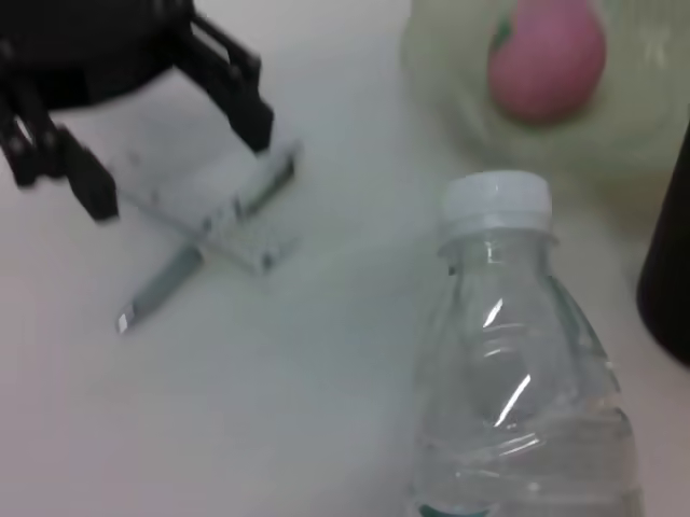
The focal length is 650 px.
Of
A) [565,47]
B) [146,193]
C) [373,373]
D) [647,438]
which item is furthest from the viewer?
[146,193]

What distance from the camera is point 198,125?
1.395ft

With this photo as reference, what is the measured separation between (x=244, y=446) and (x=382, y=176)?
170 mm

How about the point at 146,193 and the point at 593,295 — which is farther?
the point at 146,193

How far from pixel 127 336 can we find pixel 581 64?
0.889ft

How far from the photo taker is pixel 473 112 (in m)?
0.384

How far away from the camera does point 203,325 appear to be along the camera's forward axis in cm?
32.6

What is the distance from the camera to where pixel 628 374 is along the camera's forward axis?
278 millimetres

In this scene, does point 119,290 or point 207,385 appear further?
point 119,290

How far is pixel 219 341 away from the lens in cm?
31.8

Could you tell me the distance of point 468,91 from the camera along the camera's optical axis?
1.265 ft

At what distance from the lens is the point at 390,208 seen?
0.357 m

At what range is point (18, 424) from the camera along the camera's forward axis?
1.001 ft

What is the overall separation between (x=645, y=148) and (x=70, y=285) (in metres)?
0.318

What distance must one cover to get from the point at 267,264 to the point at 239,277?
2.5 centimetres

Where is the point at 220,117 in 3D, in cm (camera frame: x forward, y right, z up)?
(42.8, -8.6, 9.3)

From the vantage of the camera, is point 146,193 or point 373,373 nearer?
point 373,373

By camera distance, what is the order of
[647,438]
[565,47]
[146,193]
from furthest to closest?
[146,193] > [565,47] > [647,438]

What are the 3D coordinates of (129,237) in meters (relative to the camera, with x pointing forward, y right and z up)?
(0.372, -0.126, 0.013)

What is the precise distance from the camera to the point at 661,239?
0.850 feet

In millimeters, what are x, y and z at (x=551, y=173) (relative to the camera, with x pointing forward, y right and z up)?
(355, 108, 47)

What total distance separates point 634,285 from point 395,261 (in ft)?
0.371

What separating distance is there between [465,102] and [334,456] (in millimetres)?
225
